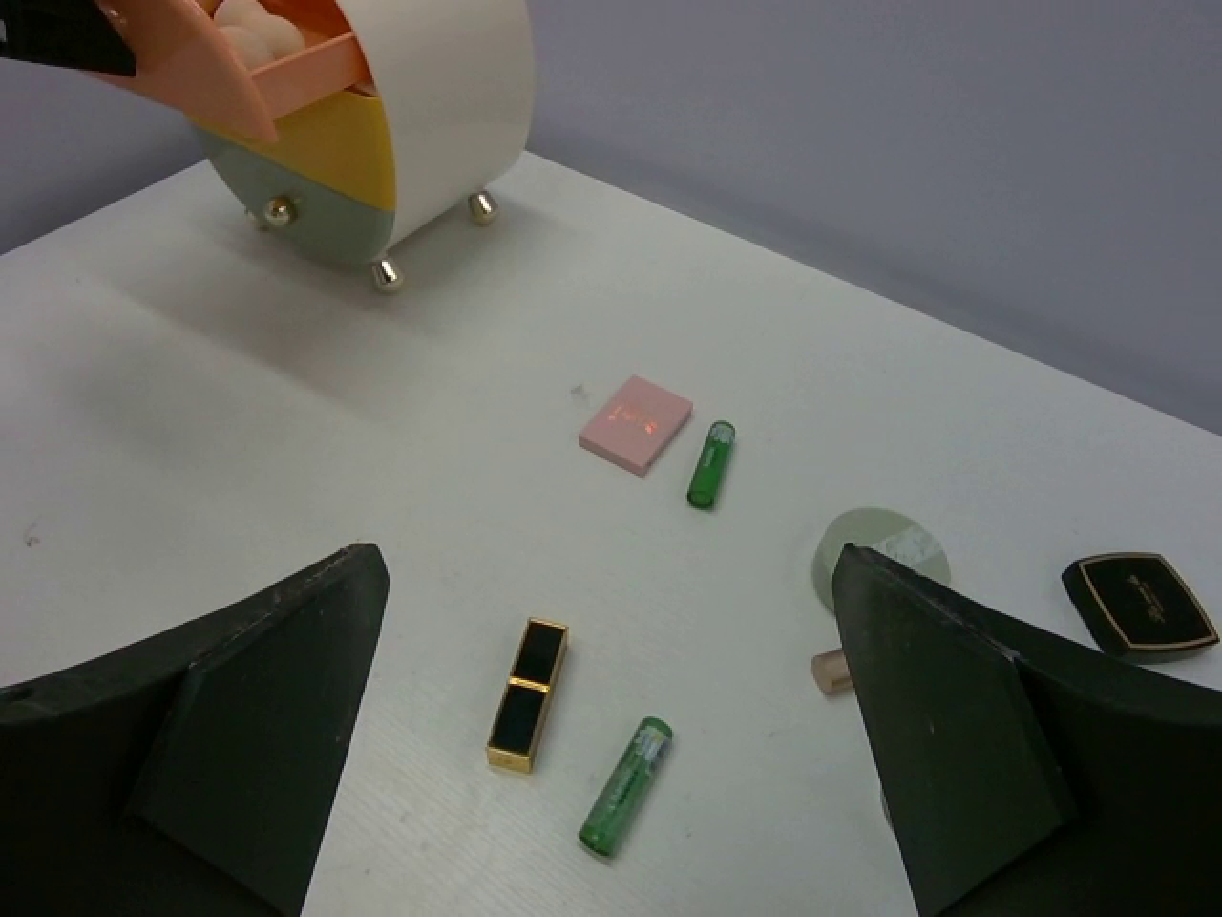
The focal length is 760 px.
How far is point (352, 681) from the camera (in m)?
0.131
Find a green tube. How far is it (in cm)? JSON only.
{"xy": [613, 812], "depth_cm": 35.2}
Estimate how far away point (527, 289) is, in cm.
62.8
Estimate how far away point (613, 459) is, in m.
0.509
